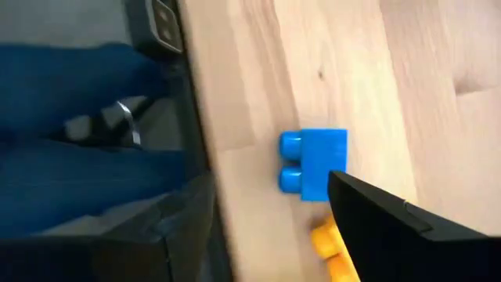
does the gripper need to shift left to line up with the blue block near (x=313, y=163)
Yes or no? -> No
What is the depth gap between the gripper fingertips and the yellow block near (x=330, y=243), along the approach direction only (millimetres)? Leave out the unit. -> 80
Where does the yellow block near (x=330, y=243) sit laterally compared with the fingertips (millimetres)? -> right: 60
How far must the jaws travel forward to reach the level of the blue block near (x=313, y=163) (millimetres)? Leave out the unit. -> 102
Say whether I should move up or down, in my camera's view, to point at the yellow block near (x=330, y=243). -> down
